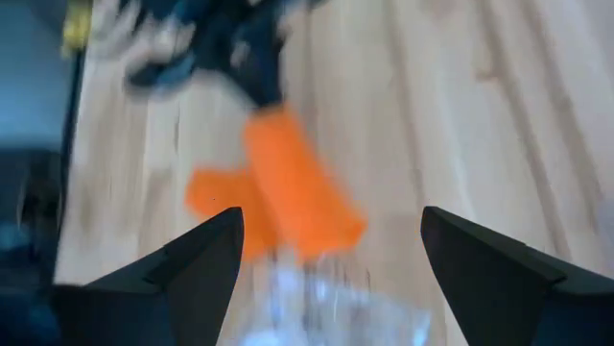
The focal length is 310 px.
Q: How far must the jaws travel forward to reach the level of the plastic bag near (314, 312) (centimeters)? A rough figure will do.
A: 14 cm along the approach axis.
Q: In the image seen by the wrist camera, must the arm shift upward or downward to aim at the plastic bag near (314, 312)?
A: Down, in the image.
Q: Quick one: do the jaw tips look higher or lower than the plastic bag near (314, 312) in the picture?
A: The jaw tips are higher in the picture.
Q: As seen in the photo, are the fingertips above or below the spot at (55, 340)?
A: In the photo, the fingertips are above the spot at (55, 340).
